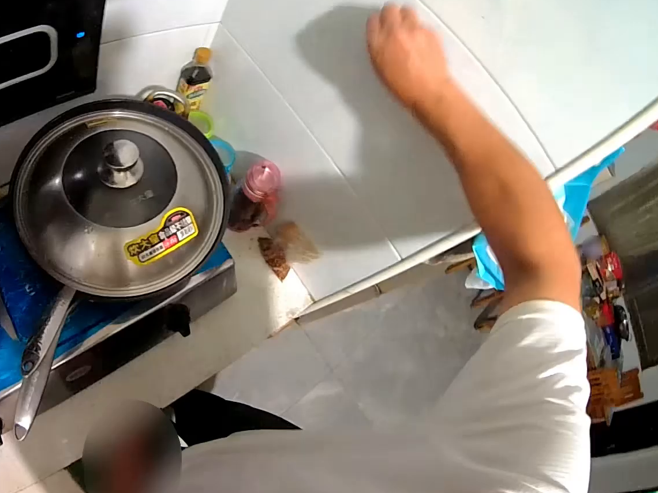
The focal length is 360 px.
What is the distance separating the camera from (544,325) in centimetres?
24.8

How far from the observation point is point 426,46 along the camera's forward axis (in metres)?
0.333

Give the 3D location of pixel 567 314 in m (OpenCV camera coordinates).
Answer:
(0.209, 0.061, 0.253)

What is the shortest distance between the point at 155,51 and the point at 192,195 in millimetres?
335

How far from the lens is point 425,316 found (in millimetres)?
1913

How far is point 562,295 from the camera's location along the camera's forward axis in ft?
0.925

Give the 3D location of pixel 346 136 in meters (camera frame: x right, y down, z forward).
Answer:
(0.031, -0.174, 0.544)

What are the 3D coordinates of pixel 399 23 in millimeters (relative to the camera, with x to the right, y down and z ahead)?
(86, -240, 329)

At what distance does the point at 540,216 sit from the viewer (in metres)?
0.292

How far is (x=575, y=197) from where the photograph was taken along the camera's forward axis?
38.4 cm

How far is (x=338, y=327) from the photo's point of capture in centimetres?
166.3

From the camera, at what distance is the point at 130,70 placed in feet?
1.805

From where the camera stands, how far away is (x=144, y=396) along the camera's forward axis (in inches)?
21.82
